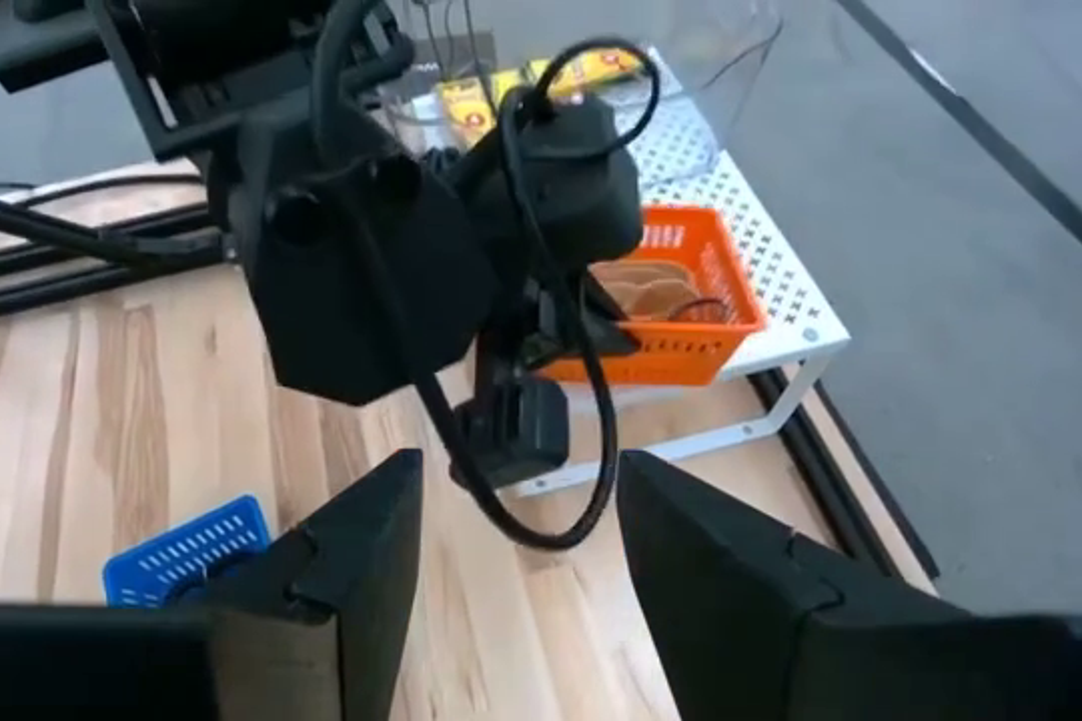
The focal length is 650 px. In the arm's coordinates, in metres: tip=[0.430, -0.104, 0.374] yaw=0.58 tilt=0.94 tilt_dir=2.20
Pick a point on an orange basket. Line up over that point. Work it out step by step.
Orange basket: pixel (688, 349)
Spot straight below the gripper: (522, 712)
Offset right in the image: about 0.094 m
Offset up in the image: about 0.151 m
Image right, in the arm's axes = (cos(yaw), sin(yaw)) = (cos(0.58), sin(0.58)) = (0.836, 0.548)
Image up, in the arm's axes = (-sin(yaw), cos(yaw)) = (-0.548, 0.836)
Move = offset right * image right + offset up * image up = 0.094 * (0.836, 0.548) + 0.151 * (-0.548, 0.836) = (-0.004, 0.178) m
Target = tip + move = (0.430, -0.104) + (-0.004, 0.178) = (0.426, 0.074) m
Distance to move = sqrt((-0.004)^2 + 0.178^2) = 0.178 m
Lined up already (within 0.02 m)? 0.178 >= 0.02, so no
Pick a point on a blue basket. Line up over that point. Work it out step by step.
Blue basket: pixel (171, 559)
Spot straight below the gripper: (522, 712)
Offset right in the image: about -0.247 m
Offset up in the image: about 0.095 m
Image right, in the arm's axes = (cos(yaw), sin(yaw)) = (cos(0.58), sin(0.58)) = (0.836, 0.548)
Image up, in the arm's axes = (-sin(yaw), cos(yaw)) = (-0.548, 0.836)
Move = offset right * image right + offset up * image up = -0.247 * (0.836, 0.548) + 0.095 * (-0.548, 0.836) = (-0.259, -0.056) m
Target = tip + move = (0.430, -0.104) + (-0.259, -0.056) = (0.171, -0.160) m
Distance to move = sqrt((-0.259)^2 + (-0.056)^2) = 0.265 m
Lined up already (within 0.02 m)? 0.265 >= 0.02, so no
